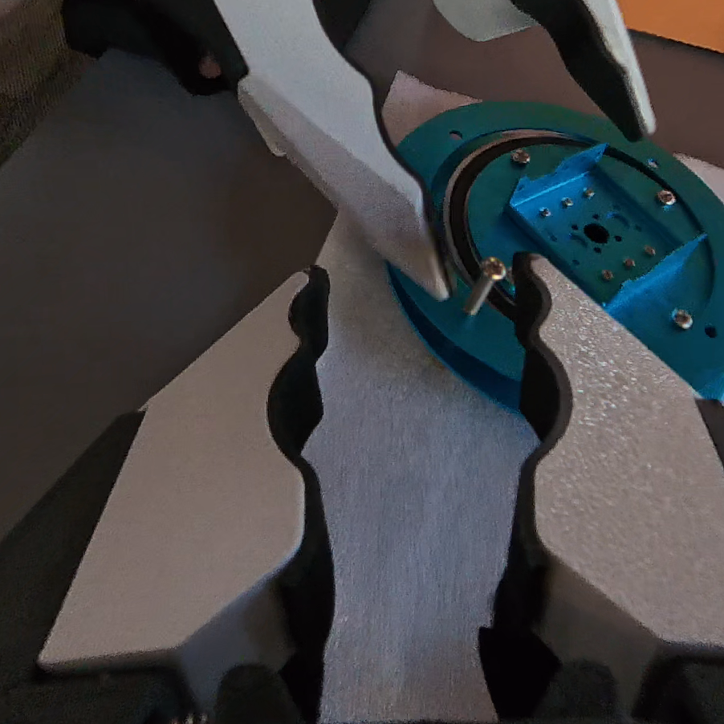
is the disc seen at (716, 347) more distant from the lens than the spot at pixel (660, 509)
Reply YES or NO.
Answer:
YES
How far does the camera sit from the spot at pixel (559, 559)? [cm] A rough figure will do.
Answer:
7
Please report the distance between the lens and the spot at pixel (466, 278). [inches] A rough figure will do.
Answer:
7
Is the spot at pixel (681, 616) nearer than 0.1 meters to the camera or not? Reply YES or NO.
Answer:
YES
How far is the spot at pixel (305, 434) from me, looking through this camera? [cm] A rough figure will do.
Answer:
11
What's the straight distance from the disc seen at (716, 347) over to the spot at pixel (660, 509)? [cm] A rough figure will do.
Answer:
12
